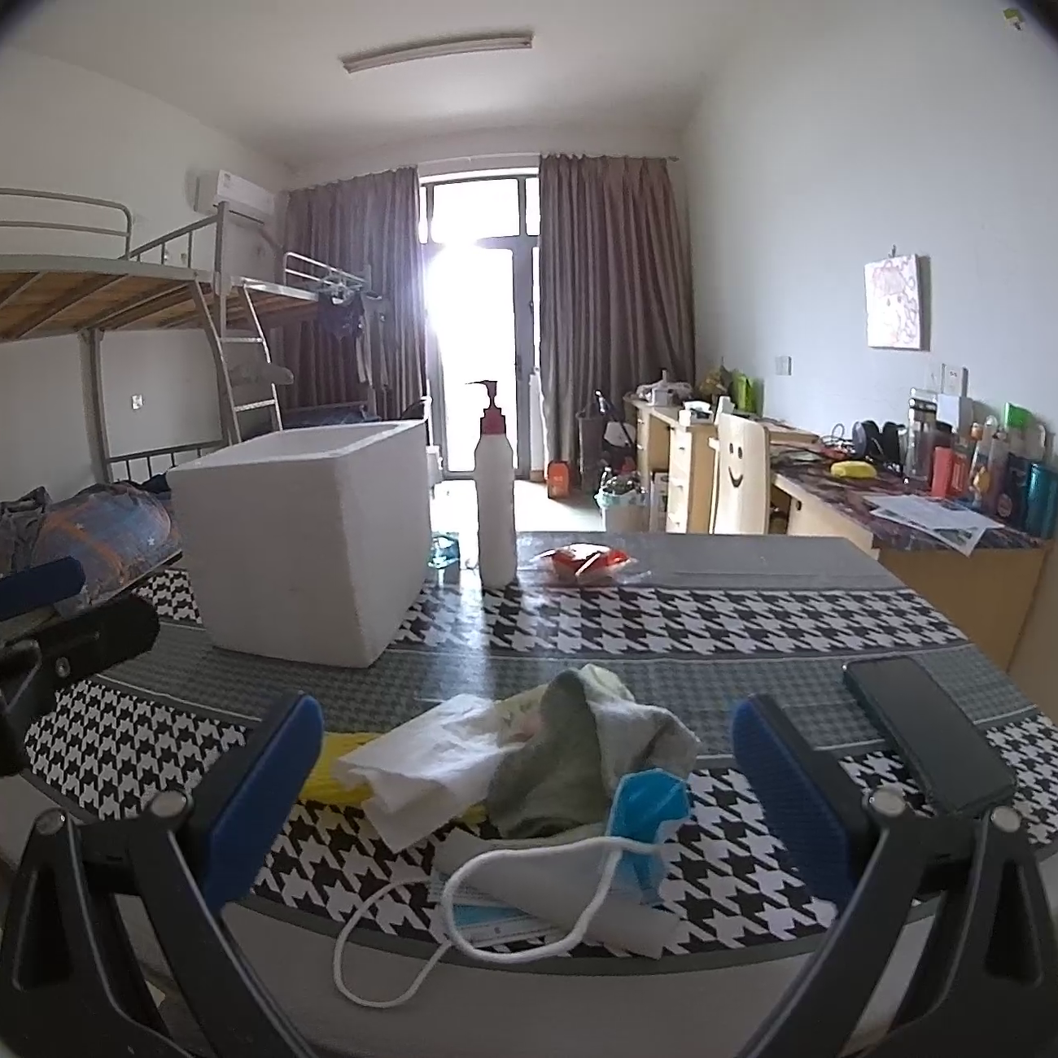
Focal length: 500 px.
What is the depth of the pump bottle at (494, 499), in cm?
46.9
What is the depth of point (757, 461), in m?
1.043
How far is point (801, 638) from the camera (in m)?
0.370
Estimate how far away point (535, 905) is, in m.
0.167
